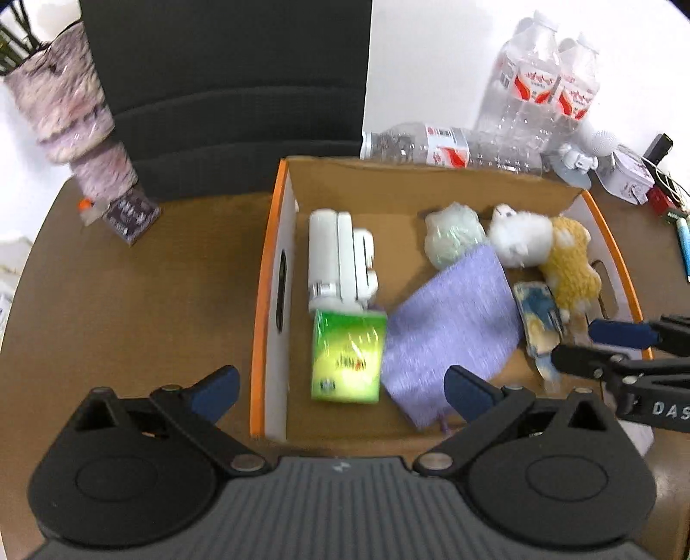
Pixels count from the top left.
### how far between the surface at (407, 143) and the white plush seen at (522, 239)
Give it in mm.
approximately 148 millimetres

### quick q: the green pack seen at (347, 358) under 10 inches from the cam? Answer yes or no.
yes

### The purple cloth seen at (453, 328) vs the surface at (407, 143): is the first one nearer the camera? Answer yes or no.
yes

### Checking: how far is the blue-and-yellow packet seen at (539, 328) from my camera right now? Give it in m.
approximately 0.241 metres

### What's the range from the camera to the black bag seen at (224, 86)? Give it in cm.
approximately 22.1 centimetres

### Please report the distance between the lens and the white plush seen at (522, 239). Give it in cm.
approximately 25.9 centimetres

